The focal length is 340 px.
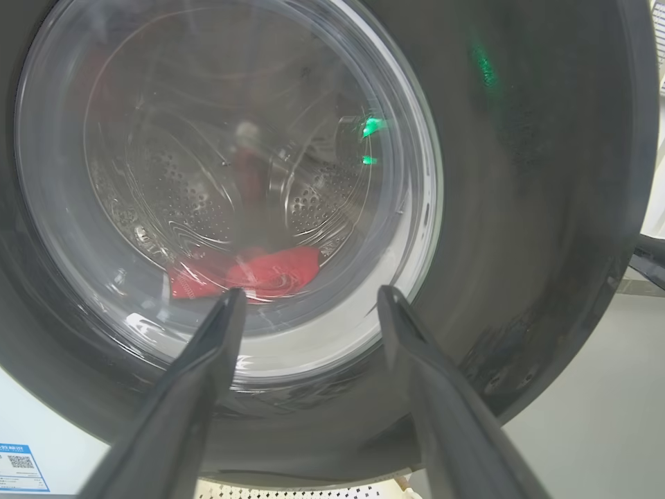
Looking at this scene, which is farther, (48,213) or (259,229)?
(259,229)

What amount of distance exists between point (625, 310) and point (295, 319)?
5.144 ft

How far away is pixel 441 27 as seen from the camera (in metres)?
0.226

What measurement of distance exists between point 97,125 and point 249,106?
0.441 ft

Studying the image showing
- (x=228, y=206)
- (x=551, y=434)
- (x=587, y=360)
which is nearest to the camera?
(x=228, y=206)

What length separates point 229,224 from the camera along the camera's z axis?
36.8 cm

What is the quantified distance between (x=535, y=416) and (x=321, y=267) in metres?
0.725

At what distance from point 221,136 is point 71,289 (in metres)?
0.206

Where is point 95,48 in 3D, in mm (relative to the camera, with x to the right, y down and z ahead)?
(-183, -156, 248)

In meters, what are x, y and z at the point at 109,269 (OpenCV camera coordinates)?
(-0.224, 0.021, 0.321)

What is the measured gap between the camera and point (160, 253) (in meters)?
0.356

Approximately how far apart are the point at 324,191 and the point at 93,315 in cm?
26.2

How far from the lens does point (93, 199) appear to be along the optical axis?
30.6 cm

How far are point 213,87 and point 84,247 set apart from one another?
193mm

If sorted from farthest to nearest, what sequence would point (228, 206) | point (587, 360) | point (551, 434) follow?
point (587, 360), point (551, 434), point (228, 206)

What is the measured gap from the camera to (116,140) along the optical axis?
11.72 inches

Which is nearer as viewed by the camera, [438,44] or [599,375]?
[438,44]

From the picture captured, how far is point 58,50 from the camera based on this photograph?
237 mm

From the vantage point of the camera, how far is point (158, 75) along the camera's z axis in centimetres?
28.1

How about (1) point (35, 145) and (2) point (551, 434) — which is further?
(2) point (551, 434)

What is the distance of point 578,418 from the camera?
79.3 cm

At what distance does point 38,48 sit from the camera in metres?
0.228

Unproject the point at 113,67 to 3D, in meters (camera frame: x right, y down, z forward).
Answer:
(-0.177, -0.149, 0.264)
